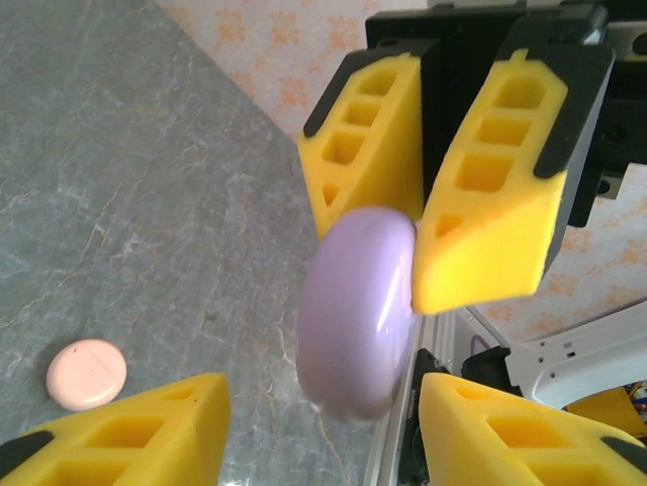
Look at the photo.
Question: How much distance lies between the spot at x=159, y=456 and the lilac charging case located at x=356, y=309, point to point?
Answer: Around 4.1 cm.

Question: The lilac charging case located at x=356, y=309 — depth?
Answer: Roughly 7.7 cm from the viewpoint.

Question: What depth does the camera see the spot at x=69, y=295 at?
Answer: Roughly 31.0 cm from the viewpoint.

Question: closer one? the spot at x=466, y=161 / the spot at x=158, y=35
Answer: The spot at x=466, y=161 is in front.

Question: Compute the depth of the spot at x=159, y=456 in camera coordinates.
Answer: Roughly 5.7 cm from the viewpoint.

